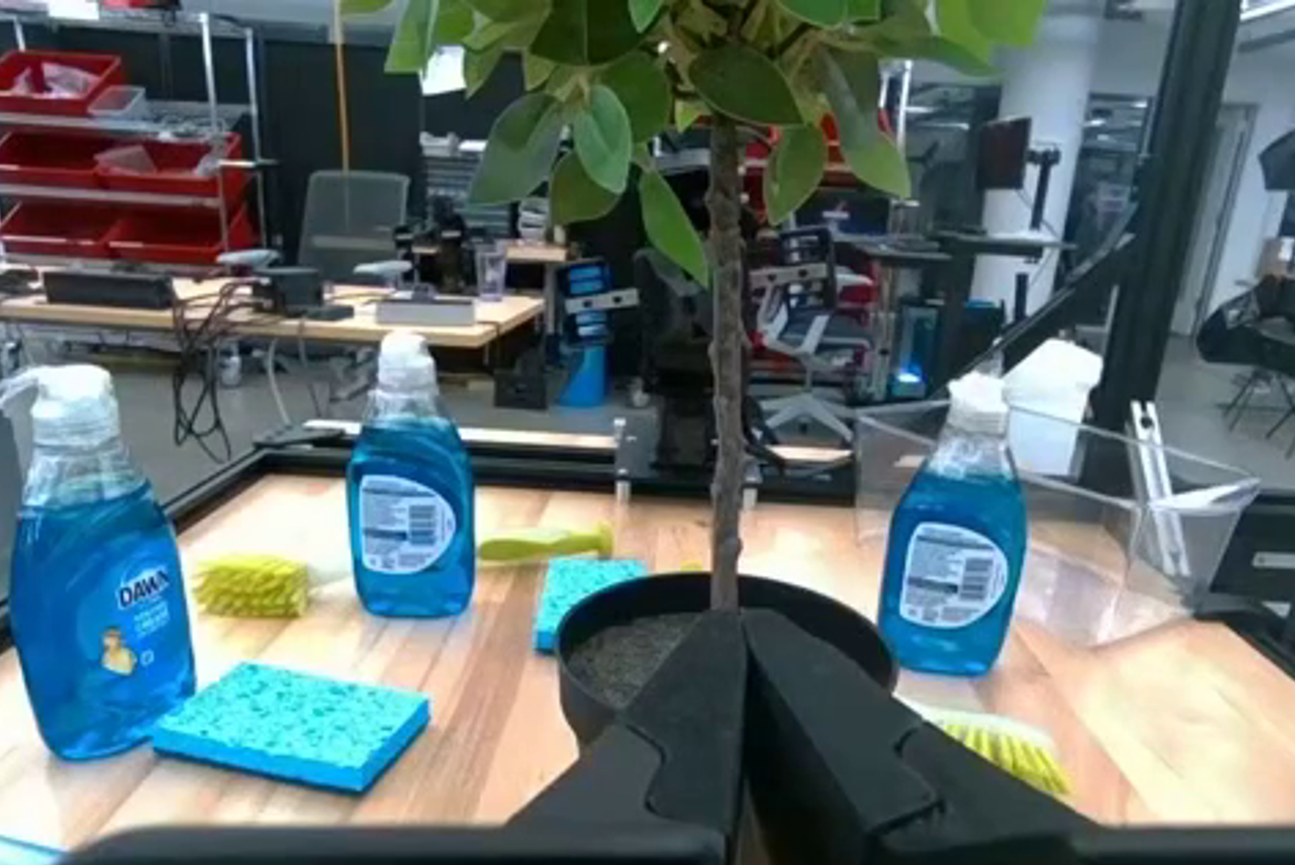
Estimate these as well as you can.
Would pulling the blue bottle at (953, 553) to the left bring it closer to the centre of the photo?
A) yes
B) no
A
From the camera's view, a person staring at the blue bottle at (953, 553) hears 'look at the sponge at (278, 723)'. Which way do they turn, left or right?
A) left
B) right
A
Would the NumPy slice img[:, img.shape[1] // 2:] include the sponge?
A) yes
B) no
B
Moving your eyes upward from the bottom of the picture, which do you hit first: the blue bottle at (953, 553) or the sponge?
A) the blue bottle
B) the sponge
B
